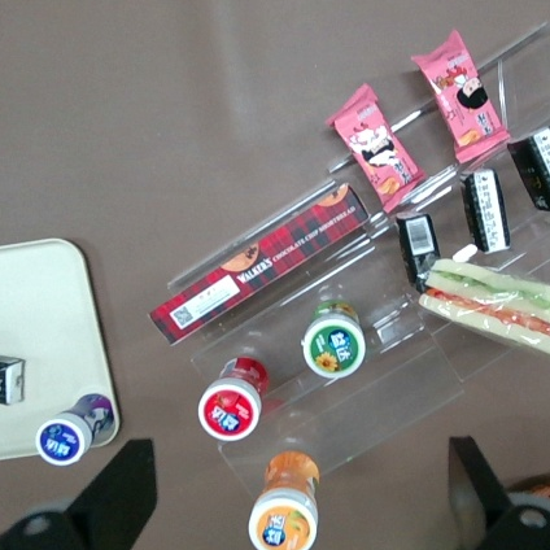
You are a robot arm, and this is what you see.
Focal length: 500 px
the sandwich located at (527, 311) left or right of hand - Right.
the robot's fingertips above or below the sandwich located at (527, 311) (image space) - Below.
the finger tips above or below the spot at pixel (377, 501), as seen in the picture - Above.
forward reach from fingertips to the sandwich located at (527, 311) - 226 mm.
